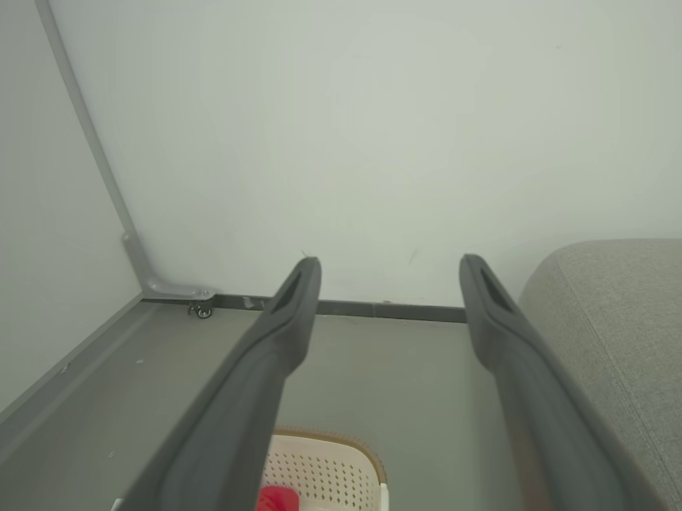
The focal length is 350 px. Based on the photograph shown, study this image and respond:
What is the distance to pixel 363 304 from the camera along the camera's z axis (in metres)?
0.982

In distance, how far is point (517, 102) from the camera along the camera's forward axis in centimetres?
64.4

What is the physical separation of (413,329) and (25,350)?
892 millimetres

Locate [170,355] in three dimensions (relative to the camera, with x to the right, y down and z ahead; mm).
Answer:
(-455, 269, 950)

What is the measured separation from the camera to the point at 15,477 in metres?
0.682

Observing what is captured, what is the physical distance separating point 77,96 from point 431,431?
1.144 metres

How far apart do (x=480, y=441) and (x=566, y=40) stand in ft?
2.422

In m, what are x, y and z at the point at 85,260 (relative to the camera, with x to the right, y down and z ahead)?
(-0.648, 0.013, 0.932)

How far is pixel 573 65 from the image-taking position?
0.587 m

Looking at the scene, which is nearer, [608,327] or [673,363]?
[673,363]

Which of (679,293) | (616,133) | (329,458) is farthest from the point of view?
(616,133)

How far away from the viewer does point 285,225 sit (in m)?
0.928

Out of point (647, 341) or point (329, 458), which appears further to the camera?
point (329, 458)

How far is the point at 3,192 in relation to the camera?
0.762 meters

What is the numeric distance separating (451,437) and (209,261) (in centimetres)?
80.0

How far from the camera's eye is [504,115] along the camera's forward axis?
66.1 cm

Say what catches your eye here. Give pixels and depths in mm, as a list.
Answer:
- basket (329, 468): 548 mm
- seat (634, 333): 341 mm

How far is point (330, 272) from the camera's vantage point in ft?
3.032
